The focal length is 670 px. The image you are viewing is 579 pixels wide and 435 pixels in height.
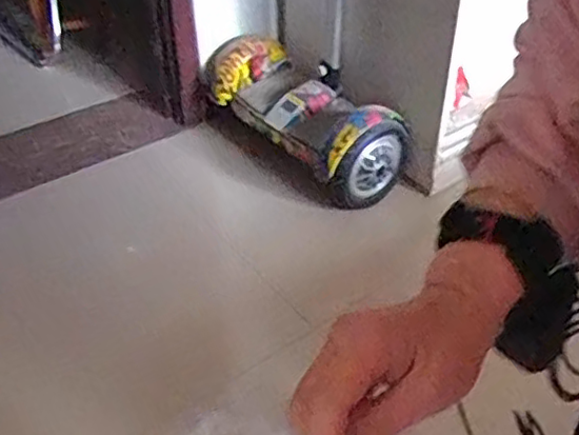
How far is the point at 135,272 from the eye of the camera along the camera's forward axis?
174.4cm

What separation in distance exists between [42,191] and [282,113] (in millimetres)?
631

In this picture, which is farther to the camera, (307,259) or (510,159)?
(307,259)

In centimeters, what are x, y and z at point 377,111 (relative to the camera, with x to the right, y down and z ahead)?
(20.8, -25.1, 157.4)

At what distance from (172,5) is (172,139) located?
1.437ft

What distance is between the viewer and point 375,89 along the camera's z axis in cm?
164.4

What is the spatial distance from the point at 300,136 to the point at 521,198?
1.337 metres

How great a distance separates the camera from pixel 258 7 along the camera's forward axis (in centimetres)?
195.6

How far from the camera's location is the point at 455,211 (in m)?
0.398

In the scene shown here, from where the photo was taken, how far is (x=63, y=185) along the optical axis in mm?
1784

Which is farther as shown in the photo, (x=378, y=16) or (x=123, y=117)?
(x=123, y=117)

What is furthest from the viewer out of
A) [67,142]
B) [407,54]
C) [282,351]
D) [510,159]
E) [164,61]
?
[67,142]

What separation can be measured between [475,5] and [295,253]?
77.2cm

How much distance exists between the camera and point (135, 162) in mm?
1868

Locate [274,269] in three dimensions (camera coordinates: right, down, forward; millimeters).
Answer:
(-38, 132, 1733)

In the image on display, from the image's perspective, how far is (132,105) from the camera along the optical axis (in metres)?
2.203

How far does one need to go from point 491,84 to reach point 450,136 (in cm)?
24.5

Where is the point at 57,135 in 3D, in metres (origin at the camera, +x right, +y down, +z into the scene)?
(-0.695, -0.248, 2.071)

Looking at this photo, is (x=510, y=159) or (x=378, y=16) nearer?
(x=510, y=159)

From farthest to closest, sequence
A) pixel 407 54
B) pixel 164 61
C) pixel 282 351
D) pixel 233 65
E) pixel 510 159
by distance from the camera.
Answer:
pixel 233 65, pixel 164 61, pixel 407 54, pixel 282 351, pixel 510 159

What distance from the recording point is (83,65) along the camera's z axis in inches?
94.39

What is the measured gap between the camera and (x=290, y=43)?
183.7 cm

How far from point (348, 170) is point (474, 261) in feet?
4.004
